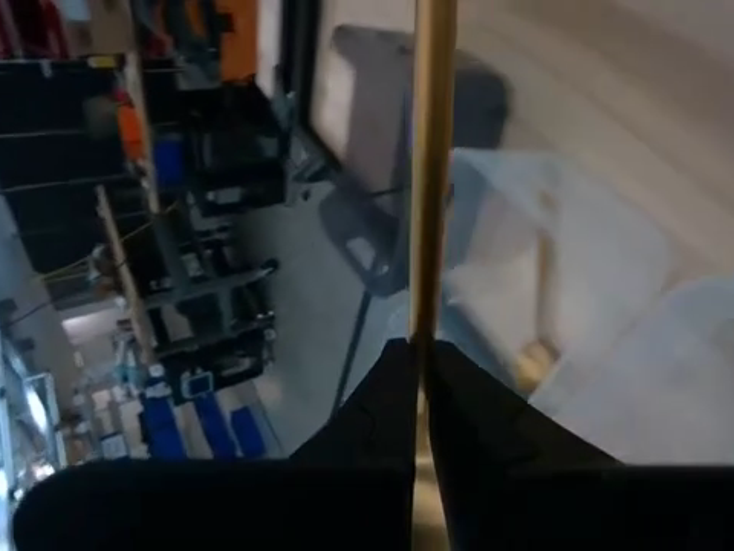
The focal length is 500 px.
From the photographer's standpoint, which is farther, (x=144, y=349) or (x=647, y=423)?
(x=144, y=349)

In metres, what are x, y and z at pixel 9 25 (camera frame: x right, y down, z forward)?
(-2.356, -1.650, 3.337)

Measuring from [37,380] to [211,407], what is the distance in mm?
1590

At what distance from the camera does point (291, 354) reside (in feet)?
12.977

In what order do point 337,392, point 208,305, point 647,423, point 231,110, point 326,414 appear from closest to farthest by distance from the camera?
1. point 647,423
2. point 231,110
3. point 337,392
4. point 326,414
5. point 208,305

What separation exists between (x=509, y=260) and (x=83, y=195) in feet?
15.183

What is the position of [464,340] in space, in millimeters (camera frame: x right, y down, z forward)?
(87, 58, 441)

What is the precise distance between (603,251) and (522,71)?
136mm

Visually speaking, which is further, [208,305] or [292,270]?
[208,305]

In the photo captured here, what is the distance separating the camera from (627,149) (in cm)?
28.5

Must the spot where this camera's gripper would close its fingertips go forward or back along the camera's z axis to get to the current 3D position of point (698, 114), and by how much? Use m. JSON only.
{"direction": "forward", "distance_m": 0.138}

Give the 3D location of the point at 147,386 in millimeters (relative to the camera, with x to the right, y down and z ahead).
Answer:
(-1703, 863, 3883)

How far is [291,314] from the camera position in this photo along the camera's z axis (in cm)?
371.9

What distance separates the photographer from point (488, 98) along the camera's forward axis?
34.2cm

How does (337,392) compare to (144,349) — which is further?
(144,349)

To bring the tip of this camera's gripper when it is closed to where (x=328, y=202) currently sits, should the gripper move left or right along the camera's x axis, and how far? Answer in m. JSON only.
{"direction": "left", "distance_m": 0.053}

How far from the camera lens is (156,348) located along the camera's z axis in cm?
371.4

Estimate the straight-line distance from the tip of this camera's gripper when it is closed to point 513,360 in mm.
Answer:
327

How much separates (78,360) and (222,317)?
5.989ft

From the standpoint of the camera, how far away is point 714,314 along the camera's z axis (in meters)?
0.262

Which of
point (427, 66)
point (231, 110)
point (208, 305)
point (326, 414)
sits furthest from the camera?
point (208, 305)

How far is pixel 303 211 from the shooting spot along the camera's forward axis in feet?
9.962

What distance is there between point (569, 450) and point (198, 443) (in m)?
5.399

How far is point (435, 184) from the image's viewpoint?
90 millimetres

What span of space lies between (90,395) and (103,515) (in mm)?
5546

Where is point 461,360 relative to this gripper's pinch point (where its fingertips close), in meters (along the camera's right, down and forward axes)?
(0.004, -0.004, -0.017)

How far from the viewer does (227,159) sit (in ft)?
9.363
